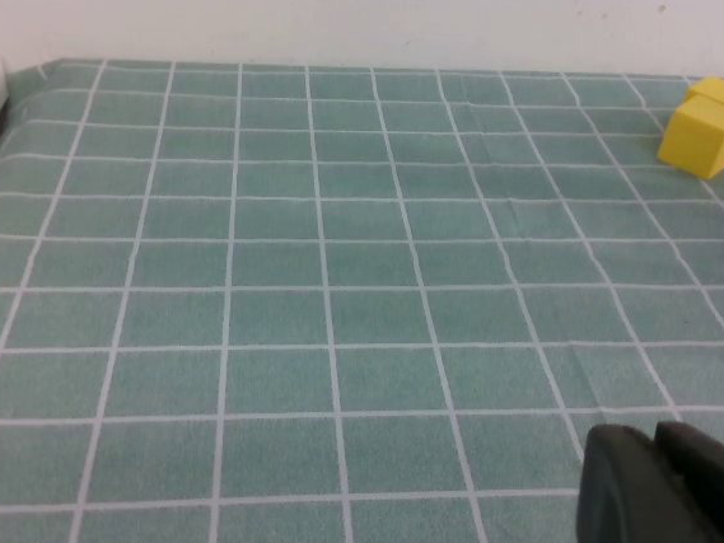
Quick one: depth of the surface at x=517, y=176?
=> Around 0.488 m.
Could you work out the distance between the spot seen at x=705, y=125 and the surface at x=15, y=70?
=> Looks like 0.481 m.
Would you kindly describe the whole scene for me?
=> A green surface with a grid of pale lines fills most of the view, with a light-coloured background behind it. Something yellow and blocky sits at the upper right edge, and dark gripper fingertips show at the lower right. Part of a pale object is just visible at the upper left edge.
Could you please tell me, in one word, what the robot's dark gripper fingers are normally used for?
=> Grasping
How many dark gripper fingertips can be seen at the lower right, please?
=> There are two dark gripper fingertips at the lower right.
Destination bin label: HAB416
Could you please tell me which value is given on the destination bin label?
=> The destination bin label gives the value HAB416.
